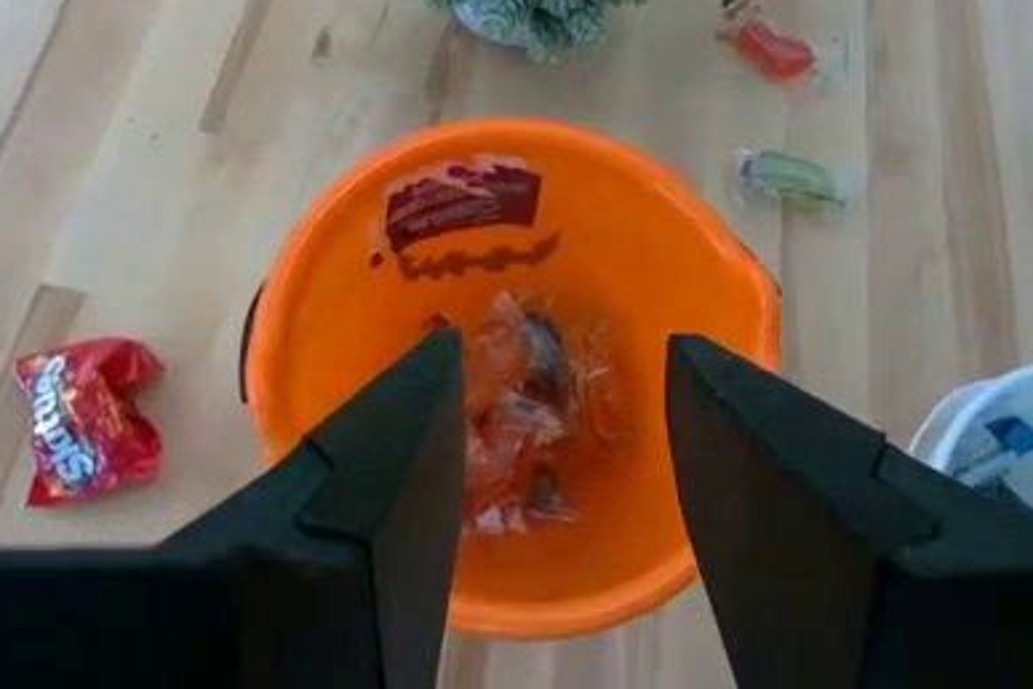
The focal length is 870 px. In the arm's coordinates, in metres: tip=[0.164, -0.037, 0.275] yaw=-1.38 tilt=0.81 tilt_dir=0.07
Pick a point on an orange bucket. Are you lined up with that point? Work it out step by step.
Orange bucket: at (497, 206)
Going straight down, the gripper lands at: (431, 559)
Error right in the picture ≈ 0.015 m
Error up in the picture ≈ 0.120 m
Picture right, in the arm's axes = (cos(yaw), sin(yaw)) = (cos(-1.38), sin(-1.38)) = (0.190, -0.982)
Picture up, in the arm's axes = (-sin(yaw), cos(yaw)) = (0.982, 0.190)
Move = error right · picture right + error up · picture up = 0.015 · (0.190, -0.982) + 0.120 · (0.982, 0.190) = (0.121, 0.008) m
New position = tip + move = (0.164, -0.037) + (0.121, 0.008) = (0.285, -0.029) m
Length of the move = √(0.121² + 0.008²) = 0.121 m
Lined up (within 0.02 m)? 0.121 ≥ 0.02, so no
